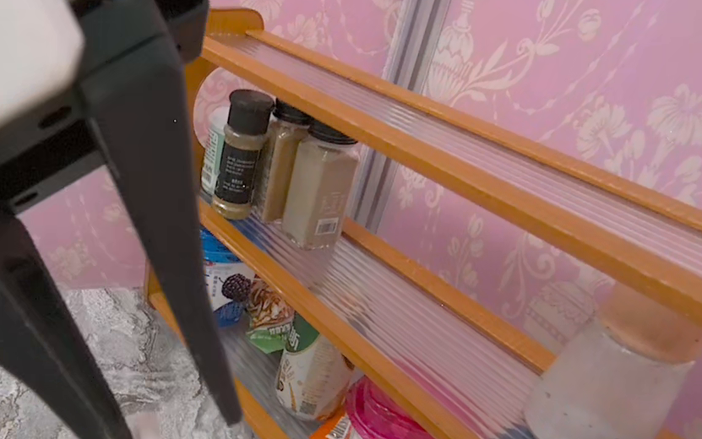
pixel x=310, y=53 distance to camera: 54.4 centimetres
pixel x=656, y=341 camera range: 35.1 centimetres
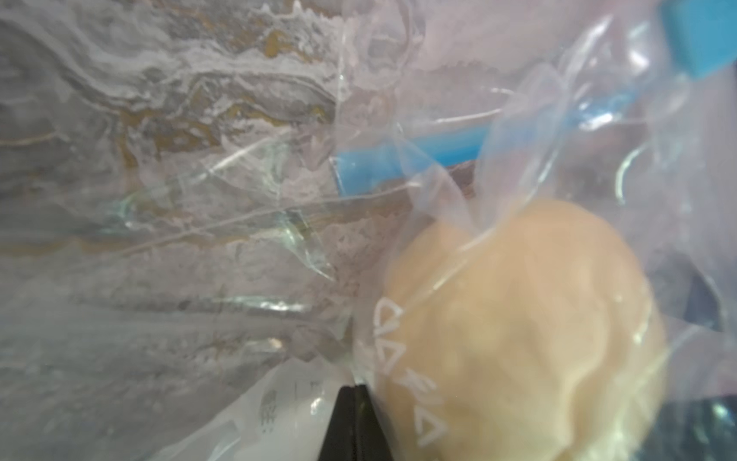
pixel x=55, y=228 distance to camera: 6.2 centimetres
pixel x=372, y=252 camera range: 10.7 centimetres
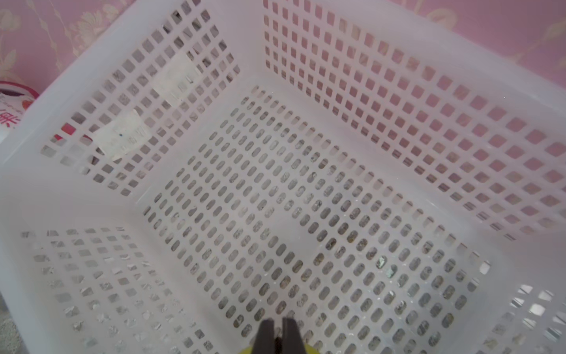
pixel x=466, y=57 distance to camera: 14.6 centimetres
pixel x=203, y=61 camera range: 24.4 centimetres
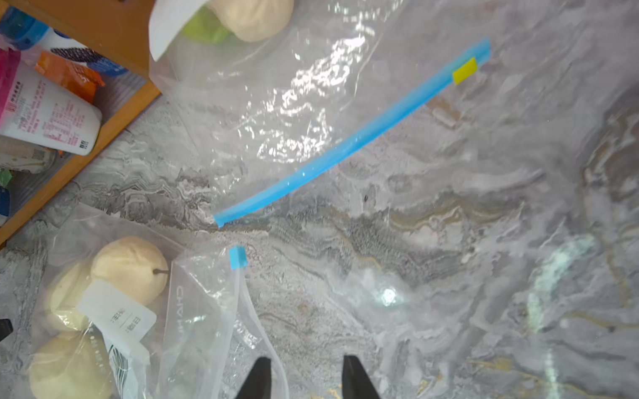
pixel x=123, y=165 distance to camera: 37.8 centimetres
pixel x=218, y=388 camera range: 27.2 centimetres
